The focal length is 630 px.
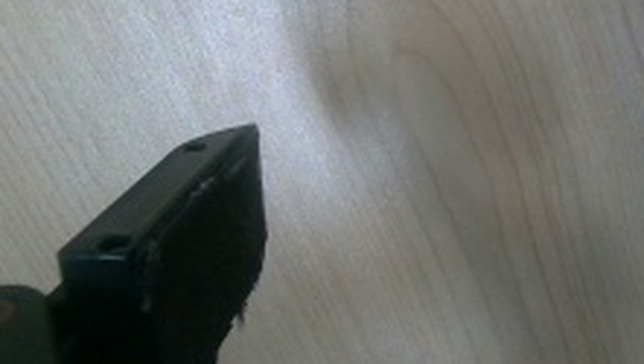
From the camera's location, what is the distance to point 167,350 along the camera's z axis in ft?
0.246

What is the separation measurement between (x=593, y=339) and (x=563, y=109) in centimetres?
5.8

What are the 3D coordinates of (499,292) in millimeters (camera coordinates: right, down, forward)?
(42, 26, 146)

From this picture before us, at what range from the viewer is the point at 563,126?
0.131 meters

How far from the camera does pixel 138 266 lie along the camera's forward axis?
70mm

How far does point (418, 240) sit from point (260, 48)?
55 millimetres

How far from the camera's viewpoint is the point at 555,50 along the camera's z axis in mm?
126

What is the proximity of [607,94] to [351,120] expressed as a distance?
0.056 meters

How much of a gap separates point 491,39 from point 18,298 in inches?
3.75

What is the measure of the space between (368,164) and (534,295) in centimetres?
5.0

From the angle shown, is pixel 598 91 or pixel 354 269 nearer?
pixel 598 91

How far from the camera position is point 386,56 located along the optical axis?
0.132m

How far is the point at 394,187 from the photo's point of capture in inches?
5.57

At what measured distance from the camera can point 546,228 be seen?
0.458 ft

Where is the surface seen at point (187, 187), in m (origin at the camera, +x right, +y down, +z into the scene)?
(-0.016, 0.001, 0.082)

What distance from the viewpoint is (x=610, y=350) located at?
0.483 ft

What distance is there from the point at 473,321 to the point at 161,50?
9.3 centimetres

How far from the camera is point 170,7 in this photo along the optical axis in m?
0.135

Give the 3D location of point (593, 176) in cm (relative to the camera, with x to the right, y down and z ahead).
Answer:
(6.0, -0.1, 13.4)

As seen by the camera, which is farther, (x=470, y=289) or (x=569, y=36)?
(x=470, y=289)
